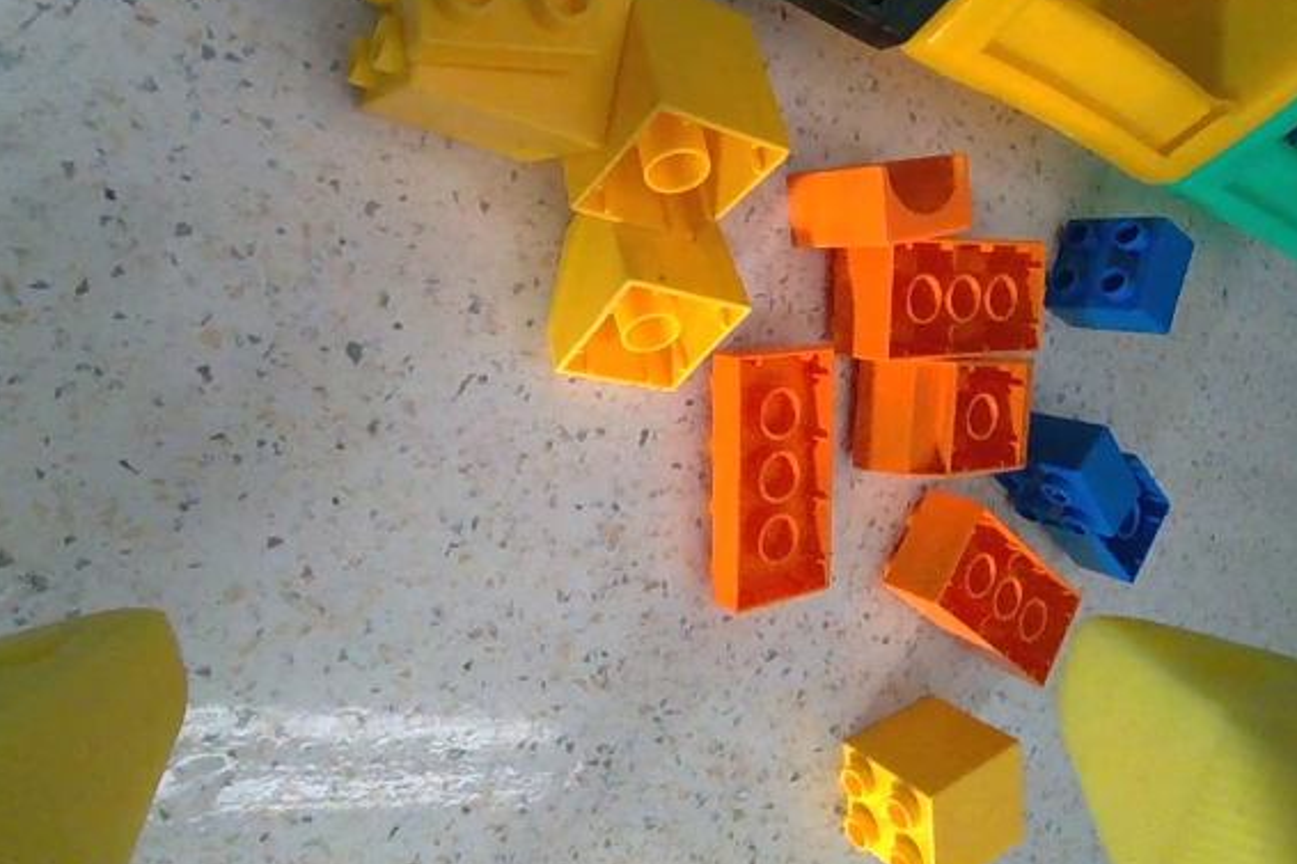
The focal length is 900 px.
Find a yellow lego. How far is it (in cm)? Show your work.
Position in the image: (933, 778)
Opposite edges: (847, 794), (1021, 785)
Size in pixels = √((1021 - 847)² + (794 - 785)²) = 174 px
True size ≈ 4.9 cm
Depth = focal length × true size / size in pixels = 900 × 4.9 / 174 = 25.3 cm
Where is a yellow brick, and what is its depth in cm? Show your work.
Position in the image: (693, 138)
Opposite edges: (654, 227), (726, 7)
Size in pixels = √((726 - 654)² + (227 - 7)²) = 231 px
True size ≈ 4.7 cm
Depth = focal length × true size / size in pixels = 900 × 4.7 / 231 = 18.3 cm
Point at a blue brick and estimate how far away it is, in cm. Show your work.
Position in the image: (1117, 276)
Opposite edges: (1115, 328), (1125, 218)
Size in pixels = √((1125 - 1115)² + (328 - 218)²) = 110 px
True size ≈ 3.4 cm
Depth = focal length × true size / size in pixels = 900 × 3.4 / 110 = 27.8 cm
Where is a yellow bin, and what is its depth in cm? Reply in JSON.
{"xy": [1158, 63], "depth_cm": 22.9}
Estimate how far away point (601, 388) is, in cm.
20.8
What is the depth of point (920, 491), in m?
0.268
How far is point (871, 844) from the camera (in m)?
0.252
